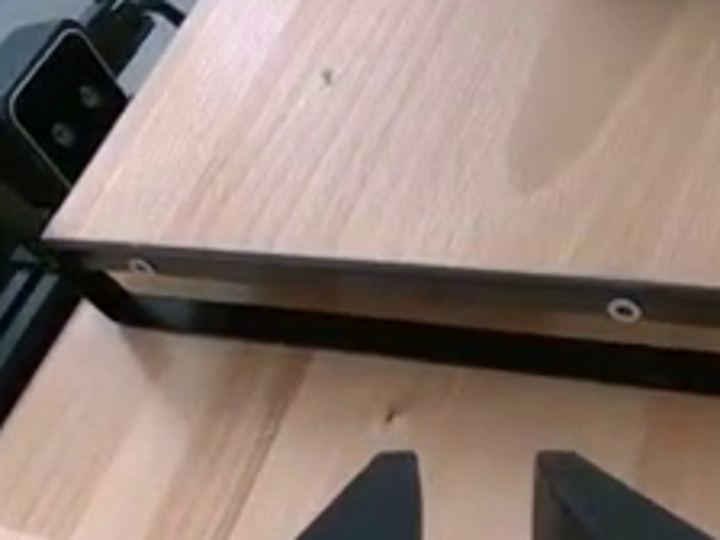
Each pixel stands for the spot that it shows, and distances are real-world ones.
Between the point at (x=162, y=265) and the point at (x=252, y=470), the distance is 5.9 cm.
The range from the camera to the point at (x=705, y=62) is 24.9 cm.
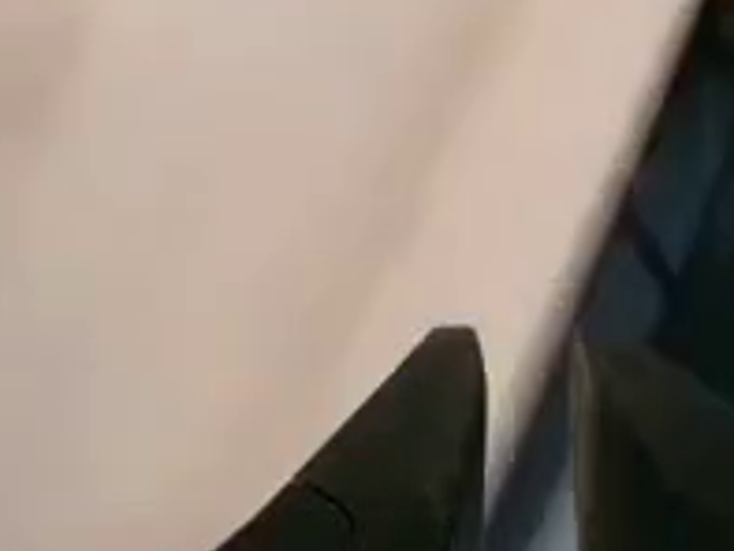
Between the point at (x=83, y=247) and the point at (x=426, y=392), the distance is 17.3 cm.
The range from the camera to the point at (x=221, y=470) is 26.7 cm.
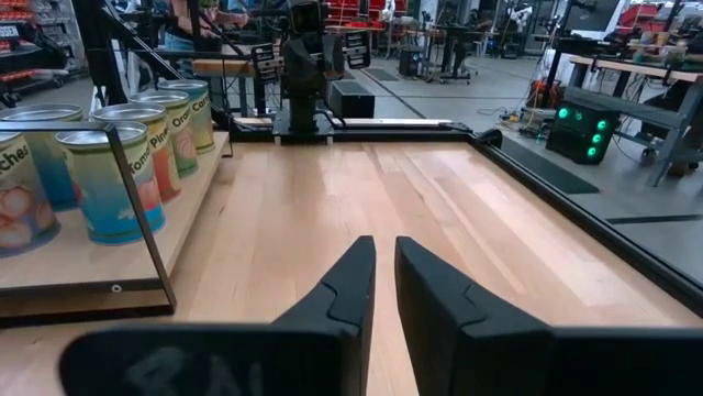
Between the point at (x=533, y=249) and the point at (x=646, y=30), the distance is 395.2 cm.
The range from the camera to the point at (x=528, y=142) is 383.6 cm.
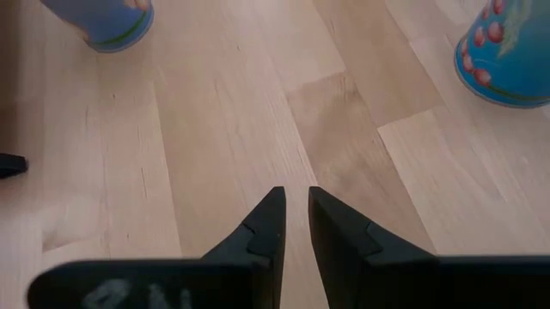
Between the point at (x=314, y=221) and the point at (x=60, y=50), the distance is 28.3 cm.
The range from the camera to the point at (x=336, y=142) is 18.0 cm.
